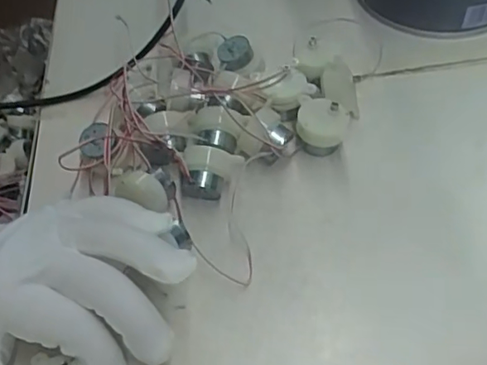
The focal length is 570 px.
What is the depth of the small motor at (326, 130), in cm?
36.5
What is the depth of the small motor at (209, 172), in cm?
34.5
